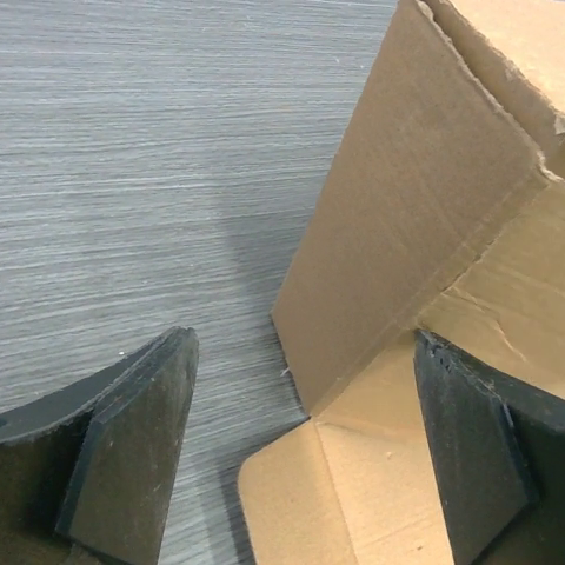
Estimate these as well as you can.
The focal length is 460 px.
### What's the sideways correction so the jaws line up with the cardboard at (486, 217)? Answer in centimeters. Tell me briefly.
Approximately 4.2 cm right.

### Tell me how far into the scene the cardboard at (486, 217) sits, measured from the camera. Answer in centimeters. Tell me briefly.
Depth: 10.5 cm.

